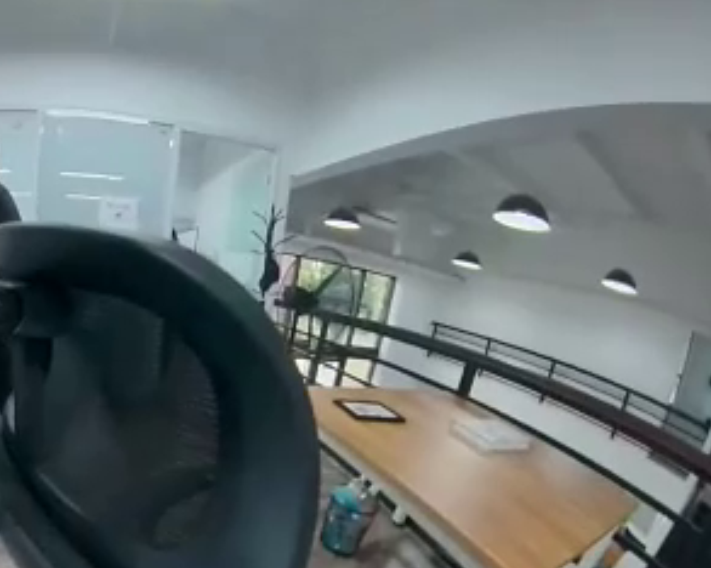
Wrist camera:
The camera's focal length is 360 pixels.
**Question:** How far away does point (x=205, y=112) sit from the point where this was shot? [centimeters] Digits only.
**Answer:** 306.8

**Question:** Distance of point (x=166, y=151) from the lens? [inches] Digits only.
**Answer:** 113.3

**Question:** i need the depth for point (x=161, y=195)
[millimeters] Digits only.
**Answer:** 2867

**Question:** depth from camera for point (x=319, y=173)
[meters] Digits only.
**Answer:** 3.462

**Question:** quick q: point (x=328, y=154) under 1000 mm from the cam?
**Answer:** no

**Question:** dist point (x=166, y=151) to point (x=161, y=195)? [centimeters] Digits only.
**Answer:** 37.7

